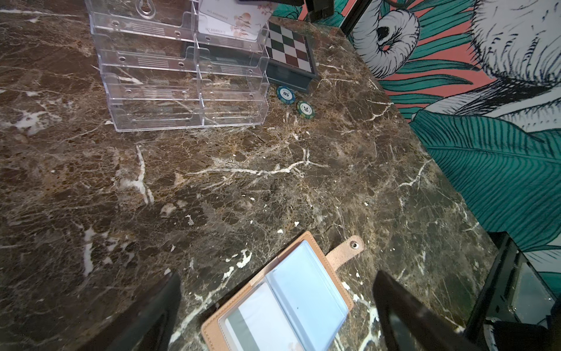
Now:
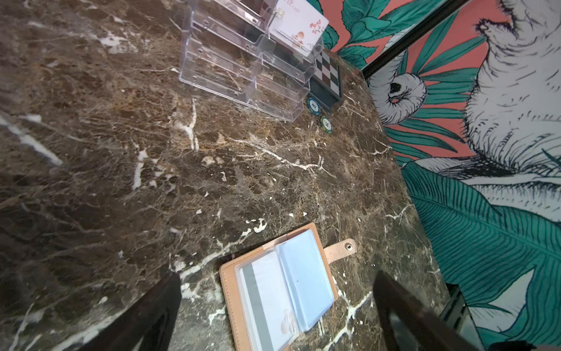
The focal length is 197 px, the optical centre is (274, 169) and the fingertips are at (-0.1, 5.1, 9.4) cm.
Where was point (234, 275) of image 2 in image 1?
[219, 330]
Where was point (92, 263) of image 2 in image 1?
out of view
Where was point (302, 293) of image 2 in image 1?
[306, 320]
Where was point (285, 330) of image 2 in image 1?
out of view
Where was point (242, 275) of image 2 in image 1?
[229, 325]
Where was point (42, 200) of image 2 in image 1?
out of view
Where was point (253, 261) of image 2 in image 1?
[239, 305]
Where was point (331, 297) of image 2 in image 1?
[345, 309]
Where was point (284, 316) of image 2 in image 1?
out of view
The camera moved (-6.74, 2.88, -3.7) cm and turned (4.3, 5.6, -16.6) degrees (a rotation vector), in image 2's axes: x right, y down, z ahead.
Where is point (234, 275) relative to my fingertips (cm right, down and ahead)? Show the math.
Match in image 1: (219, 330)
Lens distortion: small
Without the rotation = (219, 330) rotated by (-4.3, -5.6, 16.6) degrees = (142, 336)
Shift in x = 142 − 234 = -92 px
Pixels from centre = 142 − 274 = -132 px
Depth = (focal length × move right − pixels from centre × move ahead) / shift = (197 × (-6.74) − (-132) × (-3.7)) / (-92) = (-1327.78 − 488.4) / (-92) = -1816.18 / (-92) = 19.7 cm
Right of the camera ≈ -4.1 cm
Down from the camera ≈ 9.9 cm
From the fingertips = (right, down, depth) − fingertips = (-4.1, 9.9, 19.7) − (-0.1, 5.1, 9.4) = (-4.0, 4.8, 10.3) cm
Between the fingers? no
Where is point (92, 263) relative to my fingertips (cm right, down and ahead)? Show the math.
Match in image 1: out of view, so can't triangulate
Depth by eye ≈ 15.4 cm
Right of the camera ≈ -14.3 cm
Down from the camera ≈ 6.9 cm
From the fingertips = (right, down, depth) − fingertips = (-14.3, 6.9, 15.4) − (-0.1, 5.1, 9.4) = (-14.2, 1.8, 6.0) cm
Between the fingers? no
